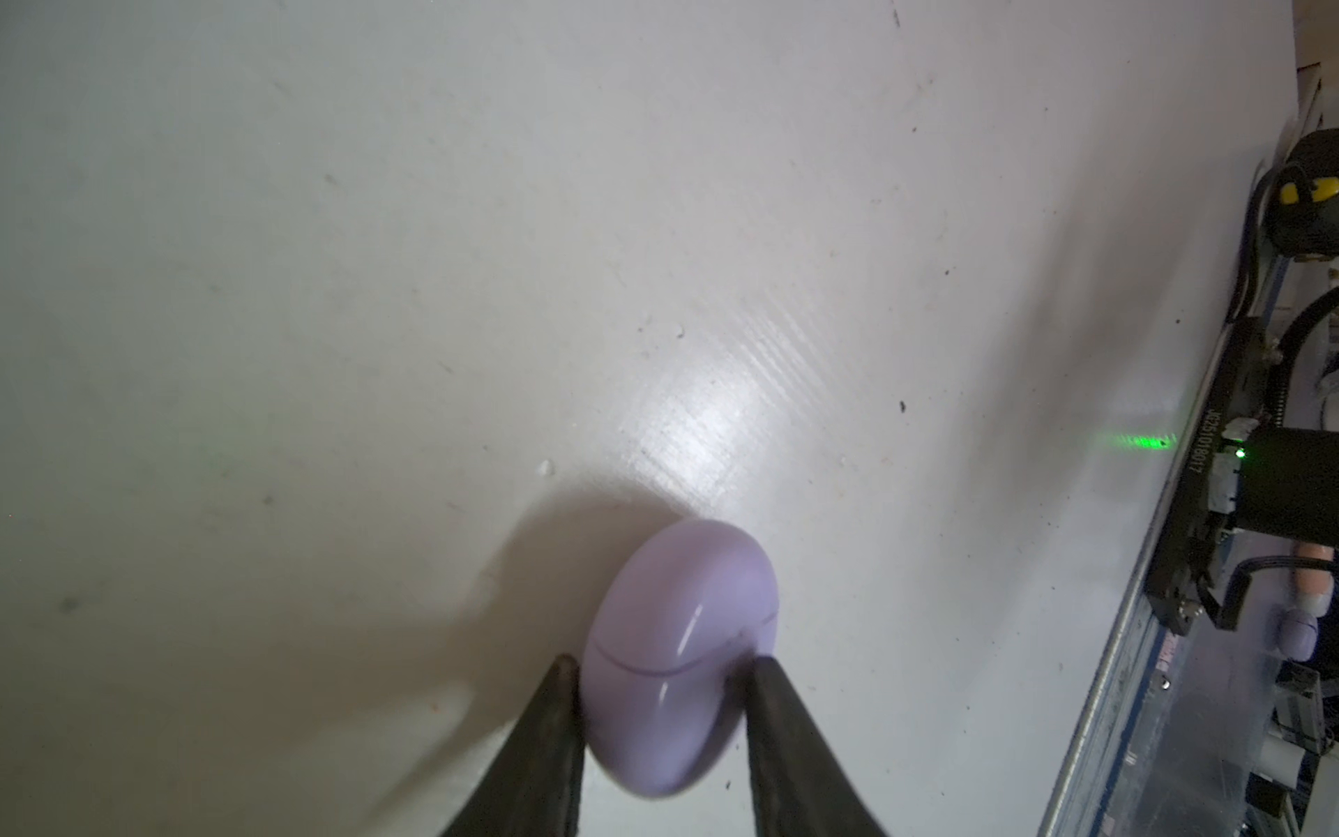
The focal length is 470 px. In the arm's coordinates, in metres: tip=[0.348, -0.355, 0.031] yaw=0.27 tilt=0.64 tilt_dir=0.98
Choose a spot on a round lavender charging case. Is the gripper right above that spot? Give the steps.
Round lavender charging case: at (685, 620)
Spot straight below the gripper: (665, 686)
Offset right in the image ≈ -0.001 m
Offset up in the image ≈ 0.018 m
Image right, in the arm's axes = (cos(yaw), sin(yaw)) = (cos(0.27), sin(0.27)) = (0.964, 0.267)
Image up, in the arm's axes = (-sin(yaw), cos(yaw)) = (-0.267, 0.964)
Move = offset right · image right + offset up · image up = -0.001 · (0.964, 0.267) + 0.018 · (-0.267, 0.964) = (-0.006, 0.017) m
Goal = tip + move = (0.348, -0.355) + (-0.006, 0.017) = (0.342, -0.338) m
Distance to move = √((-0.006)² + 0.017²) = 0.018 m
Lined up (within 0.02 m)? 0.018 < 0.02, so yes
